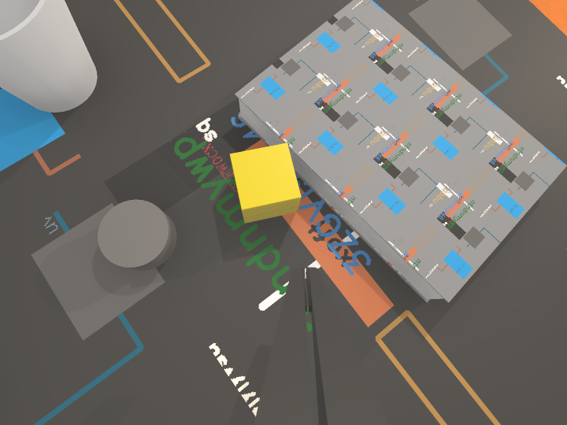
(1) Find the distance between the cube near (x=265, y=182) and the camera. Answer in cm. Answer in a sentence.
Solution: Seen from the camera, the cube near (x=265, y=182) lies at a depth of 23 cm.
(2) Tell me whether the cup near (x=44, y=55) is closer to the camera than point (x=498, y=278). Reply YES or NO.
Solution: YES.
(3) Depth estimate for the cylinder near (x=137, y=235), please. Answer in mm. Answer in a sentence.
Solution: The cylinder near (x=137, y=235) has a depth from the camera of 231 mm.
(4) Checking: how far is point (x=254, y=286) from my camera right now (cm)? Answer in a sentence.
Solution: Along the camera's viewing axis, point (x=254, y=286) is 25 cm out.
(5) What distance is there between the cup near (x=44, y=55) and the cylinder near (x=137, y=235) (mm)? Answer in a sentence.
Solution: Taking depth into account, the cup near (x=44, y=55) and the cylinder near (x=137, y=235) are 124 mm apart.
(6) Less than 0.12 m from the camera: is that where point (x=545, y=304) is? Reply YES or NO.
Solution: NO.
